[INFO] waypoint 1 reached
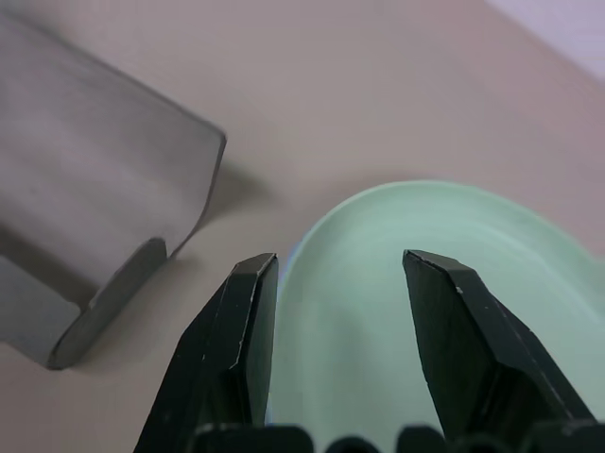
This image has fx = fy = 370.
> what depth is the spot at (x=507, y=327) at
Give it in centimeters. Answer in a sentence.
The range from the camera to the spot at (x=507, y=327) is 6.7 cm.
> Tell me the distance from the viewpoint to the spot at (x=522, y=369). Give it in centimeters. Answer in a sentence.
The spot at (x=522, y=369) has a depth from the camera of 6.2 cm.
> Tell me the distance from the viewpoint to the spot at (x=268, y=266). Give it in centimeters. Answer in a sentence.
The depth of the spot at (x=268, y=266) is 9.0 cm.
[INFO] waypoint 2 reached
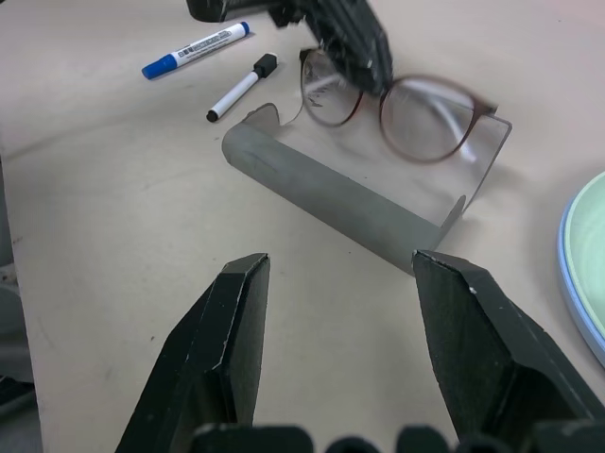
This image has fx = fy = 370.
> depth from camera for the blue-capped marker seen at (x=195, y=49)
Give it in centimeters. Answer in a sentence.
The distance between the camera and the blue-capped marker seen at (x=195, y=49) comes out to 32.5 cm.
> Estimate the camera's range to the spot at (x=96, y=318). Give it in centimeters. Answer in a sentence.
The spot at (x=96, y=318) has a depth from the camera of 18.9 cm.
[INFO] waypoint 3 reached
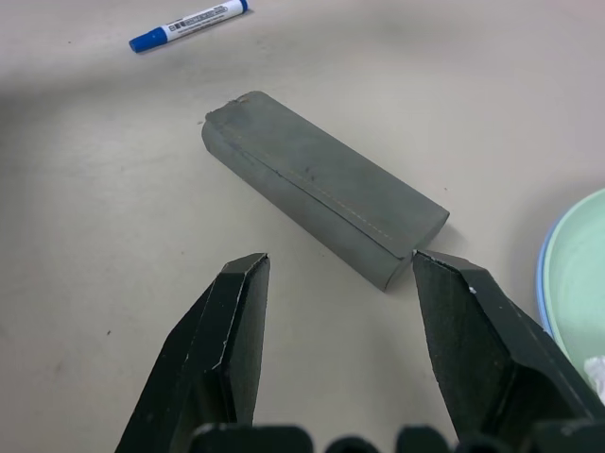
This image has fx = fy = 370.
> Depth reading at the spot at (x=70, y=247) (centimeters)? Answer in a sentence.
The distance between the lens and the spot at (x=70, y=247) is 19.2 cm.
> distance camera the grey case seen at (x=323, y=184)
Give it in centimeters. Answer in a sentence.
The depth of the grey case seen at (x=323, y=184) is 18.5 cm.
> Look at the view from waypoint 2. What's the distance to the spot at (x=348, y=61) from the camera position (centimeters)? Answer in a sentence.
Seen from the camera, the spot at (x=348, y=61) lies at a depth of 20.0 cm.
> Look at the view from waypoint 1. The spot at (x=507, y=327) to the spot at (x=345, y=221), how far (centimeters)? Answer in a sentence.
The direct distance between the spot at (x=507, y=327) and the spot at (x=345, y=221) works out to 12.2 cm.
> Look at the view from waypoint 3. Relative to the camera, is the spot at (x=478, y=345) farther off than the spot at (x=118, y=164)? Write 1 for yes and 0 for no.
0
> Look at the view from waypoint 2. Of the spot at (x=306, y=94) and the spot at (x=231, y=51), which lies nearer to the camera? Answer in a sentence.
Checking the spot at (x=306, y=94) against the spot at (x=231, y=51), the one with less depth is the spot at (x=306, y=94).
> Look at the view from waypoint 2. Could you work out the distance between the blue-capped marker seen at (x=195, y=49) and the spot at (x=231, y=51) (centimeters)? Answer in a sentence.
The distance from the blue-capped marker seen at (x=195, y=49) to the spot at (x=231, y=51) is 3.4 cm.
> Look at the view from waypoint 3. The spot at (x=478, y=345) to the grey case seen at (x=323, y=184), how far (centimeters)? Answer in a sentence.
The 3D distance between the spot at (x=478, y=345) and the grey case seen at (x=323, y=184) comes to 12.6 cm.
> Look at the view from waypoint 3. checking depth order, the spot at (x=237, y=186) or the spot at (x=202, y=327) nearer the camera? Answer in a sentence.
When the spot at (x=237, y=186) and the spot at (x=202, y=327) are compared by distance to the camera, the closer is the spot at (x=202, y=327).
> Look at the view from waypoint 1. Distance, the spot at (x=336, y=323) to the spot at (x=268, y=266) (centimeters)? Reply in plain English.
Straight-line distance, the spot at (x=336, y=323) to the spot at (x=268, y=266): 8.4 cm.
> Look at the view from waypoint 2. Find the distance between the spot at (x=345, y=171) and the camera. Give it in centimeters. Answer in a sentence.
Relative to the camera, the spot at (x=345, y=171) sits at a depth of 24.9 cm.
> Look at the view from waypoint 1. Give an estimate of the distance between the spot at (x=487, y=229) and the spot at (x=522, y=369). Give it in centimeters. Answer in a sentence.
Measured in 3D, the distance from the spot at (x=487, y=229) to the spot at (x=522, y=369) is 17.6 cm.
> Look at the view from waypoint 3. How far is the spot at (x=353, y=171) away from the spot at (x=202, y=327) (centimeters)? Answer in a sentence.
The 3D distance between the spot at (x=353, y=171) and the spot at (x=202, y=327) comes to 14.0 cm.
